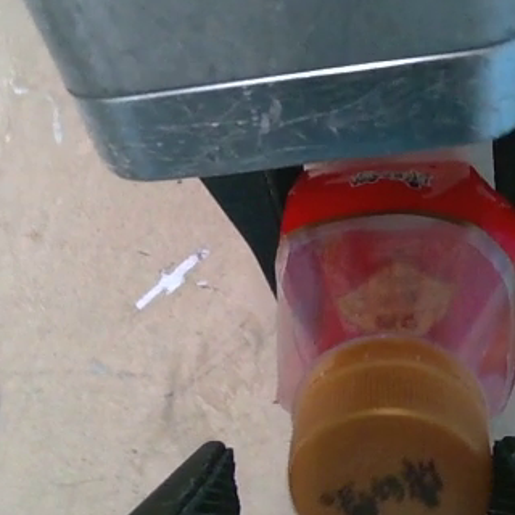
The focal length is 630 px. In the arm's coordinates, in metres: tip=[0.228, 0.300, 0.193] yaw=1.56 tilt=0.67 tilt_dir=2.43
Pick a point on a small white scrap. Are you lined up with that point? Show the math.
Small white scrap: pixel (169, 284)
Where the gripper would land if lowered straight down: (360, 471)
Gap right in the picture ≈ 0.003 m
Gap up in the picture ≈ 0.024 m
Picture right, in the arm's axes = (cos(yaw), sin(yaw)) = (cos(1.56), sin(1.56)) = (0.011, 1.000)
Picture up, in the arm's axes = (-sin(yaw), cos(yaw)) = (-1.000, 0.011)
Move = gap right × picture right + gap up × picture up = 0.003 × (0.011, 1.000) + 0.024 × (-1.000, 0.011) = (-0.024, 0.003) m
New position = tip + move = (0.228, 0.300) + (-0.024, 0.003) = (0.204, 0.303) m
Distance to move = √((-0.024)² + 0.003²) = 0.024 m
Lined up (within 0.02 m)? 0.024 ≥ 0.02, so no
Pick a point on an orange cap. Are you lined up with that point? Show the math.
Orange cap: pixel (391, 433)
Where the gripper would land if lowered straight down: (360, 471)
Gap right in the picture ≈ -0.002 m
Gap up in the picture ≈ 0.009 m
Picture right, in the arm's axes = (cos(yaw), sin(yaw)) = (cos(1.56), sin(1.56)) = (0.011, 1.000)
Picture up, in the arm's axes = (-sin(yaw), cos(yaw)) = (-1.000, 0.011)
Move = gap right × picture right + gap up × picture up = -0.002 × (0.011, 1.000) + 0.009 × (-1.000, 0.011) = (-0.009, -0.002) m
New position = tip + move = (0.228, 0.300) + (-0.009, -0.002) = (0.219, 0.298) m
Distance to move = √((-0.009)² + (-0.002)²) = 0.009 m
Lined up (within 0.02 m)? 0.009 < 0.02, so yes
